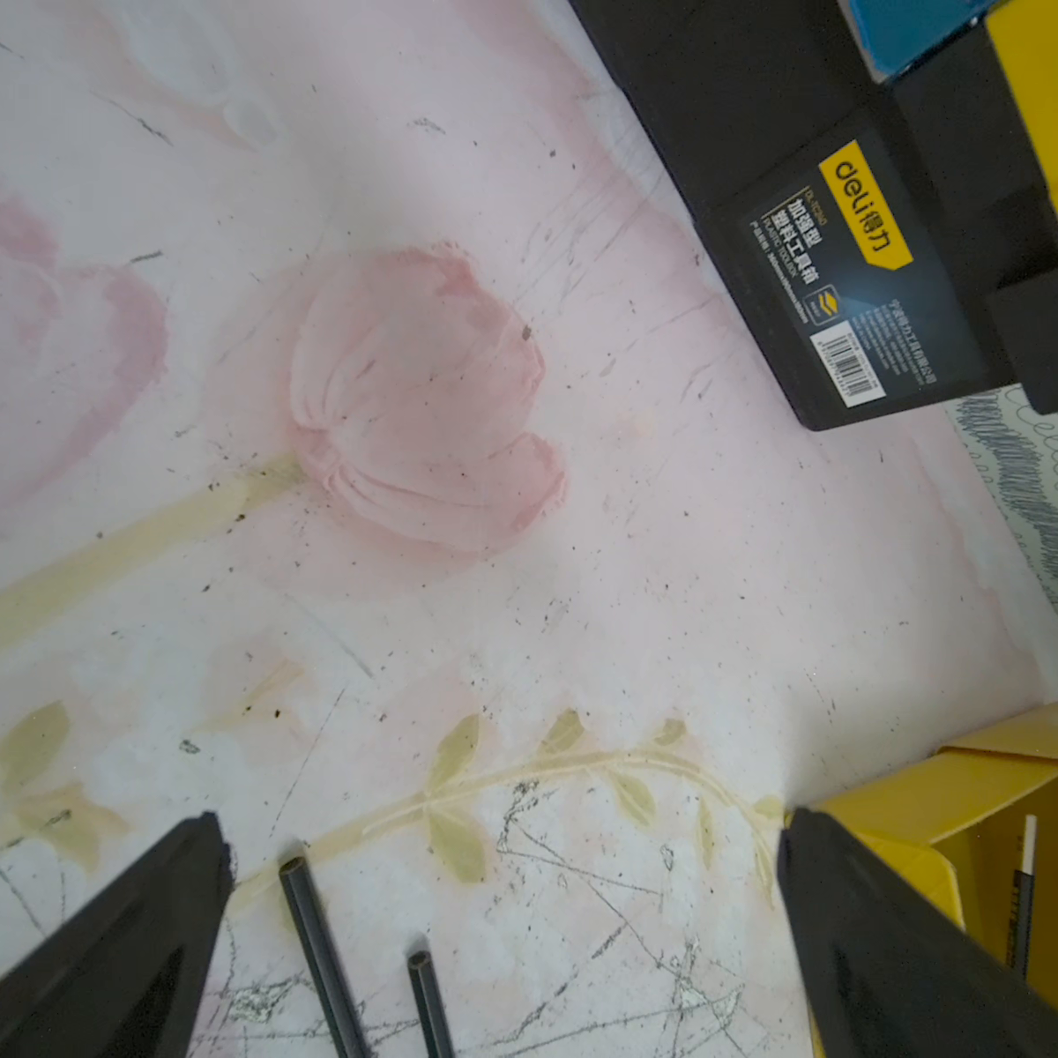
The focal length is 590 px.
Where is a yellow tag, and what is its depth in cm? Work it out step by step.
Position in the image: (848, 174)
Edges: (836, 151), (894, 269)
Span in the image = sqrt((894 - 836)**2 + (269 - 151)**2) = 131 px
Real span ~ 5.3 cm
Depth = focal length * real span / span in the image = 590 * 5.3 / 131 = 23.9 cm
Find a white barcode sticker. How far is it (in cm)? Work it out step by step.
Position in the image: (837, 343)
Edges: (828, 327), (866, 402)
Span in the image = sqrt((866 - 828)**2 + (402 - 327)**2) = 84 px
Real span ~ 4.1 cm
Depth = focal length * real span / span in the image = 590 * 4.1 / 84 = 28.8 cm
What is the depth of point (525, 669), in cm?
21.8
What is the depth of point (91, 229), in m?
0.166
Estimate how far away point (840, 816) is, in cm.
26.9
